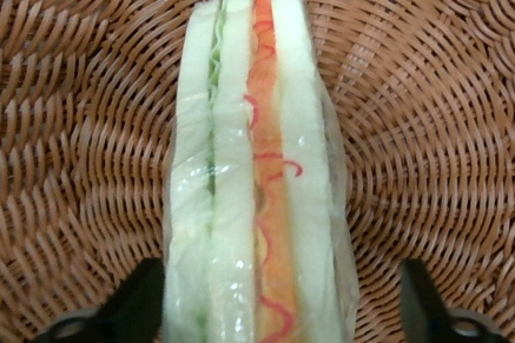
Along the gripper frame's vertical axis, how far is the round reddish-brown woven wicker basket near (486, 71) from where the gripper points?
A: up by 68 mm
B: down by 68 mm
A
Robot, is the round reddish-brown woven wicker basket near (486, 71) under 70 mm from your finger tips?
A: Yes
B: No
B
